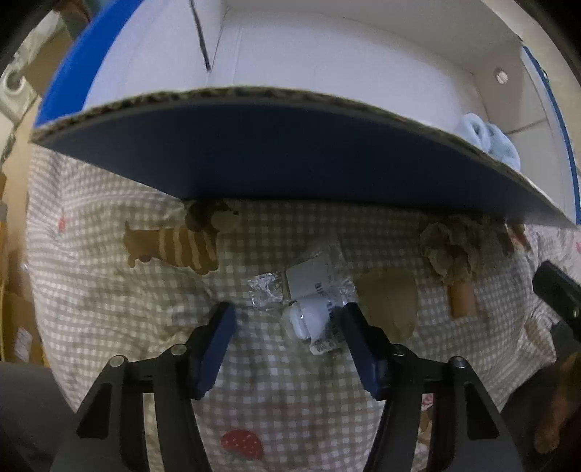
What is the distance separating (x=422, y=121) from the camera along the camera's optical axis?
150 mm

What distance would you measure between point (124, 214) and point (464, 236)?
240 millimetres

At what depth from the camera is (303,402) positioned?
0.09m

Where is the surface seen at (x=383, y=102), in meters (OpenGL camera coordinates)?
(0.079, 0.120, -0.145)

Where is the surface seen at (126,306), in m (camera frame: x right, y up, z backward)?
(-0.100, -0.037, -0.108)

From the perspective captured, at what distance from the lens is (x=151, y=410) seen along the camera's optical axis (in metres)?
0.08

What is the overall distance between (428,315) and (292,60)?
0.22m

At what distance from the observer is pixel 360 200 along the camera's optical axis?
0.406 ft

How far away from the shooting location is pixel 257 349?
0.351ft

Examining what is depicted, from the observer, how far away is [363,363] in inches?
3.03

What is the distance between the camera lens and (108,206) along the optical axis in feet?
0.36

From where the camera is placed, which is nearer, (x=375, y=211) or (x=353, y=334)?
(x=353, y=334)

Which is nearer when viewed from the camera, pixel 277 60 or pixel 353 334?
pixel 353 334

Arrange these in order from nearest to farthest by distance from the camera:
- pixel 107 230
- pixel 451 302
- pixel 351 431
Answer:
pixel 351 431
pixel 107 230
pixel 451 302

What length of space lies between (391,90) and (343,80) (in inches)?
1.82

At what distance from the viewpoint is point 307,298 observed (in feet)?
0.39

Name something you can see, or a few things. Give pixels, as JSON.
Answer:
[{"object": "clear plastic-wrapped white packet", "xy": [312, 309]}]

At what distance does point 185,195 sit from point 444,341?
0.614ft
